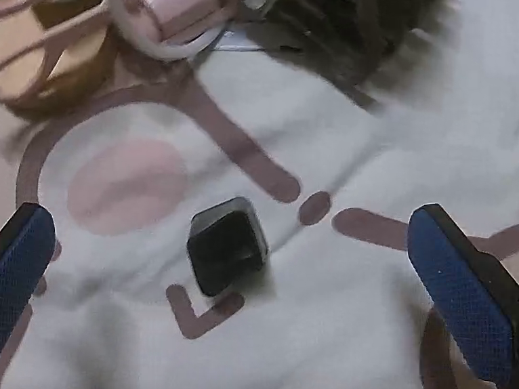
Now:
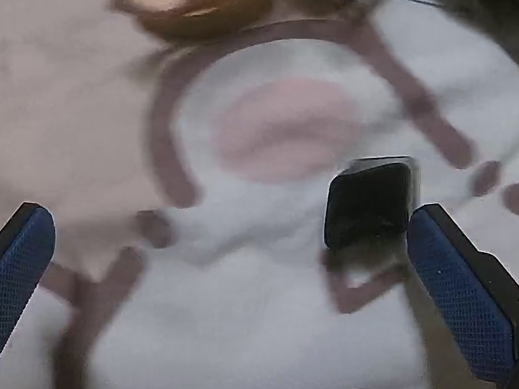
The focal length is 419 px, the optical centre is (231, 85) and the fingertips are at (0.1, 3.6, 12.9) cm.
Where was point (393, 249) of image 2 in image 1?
[235, 280]
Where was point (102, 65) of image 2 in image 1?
out of view
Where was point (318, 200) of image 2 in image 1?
[158, 245]
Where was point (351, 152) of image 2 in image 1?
[183, 200]
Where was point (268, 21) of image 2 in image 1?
[109, 89]
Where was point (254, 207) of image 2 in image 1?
[105, 256]
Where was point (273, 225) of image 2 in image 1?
[122, 270]
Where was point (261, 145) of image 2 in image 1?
[106, 203]
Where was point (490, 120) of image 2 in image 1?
[317, 153]
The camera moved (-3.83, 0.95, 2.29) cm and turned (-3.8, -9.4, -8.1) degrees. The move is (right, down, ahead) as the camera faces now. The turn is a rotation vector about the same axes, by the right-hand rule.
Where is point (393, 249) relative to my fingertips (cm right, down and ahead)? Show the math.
In image 1: (235, 280)
Lens distortion: too large to triangulate
Depth ≈ 11.4 cm
Right of the camera ≈ 4.9 cm
Down from the camera ≈ 5.0 cm
From the fingertips = (right, down, depth) − fingertips = (4.9, 5.0, 11.4) − (0.1, 3.6, 12.9) = (4.8, 1.4, -1.5) cm
Between the fingers? maybe
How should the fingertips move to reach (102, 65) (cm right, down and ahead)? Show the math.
In image 1: out of view, so can't triangulate
Depth ≈ 17.4 cm
Right of the camera ≈ -5.6 cm
Down from the camera ≈ -0.9 cm
From the fingertips = (right, down, depth) − fingertips = (-5.6, -0.9, 17.4) − (0.1, 3.6, 12.9) = (-5.7, -4.5, 4.5) cm
Between the fingers? no
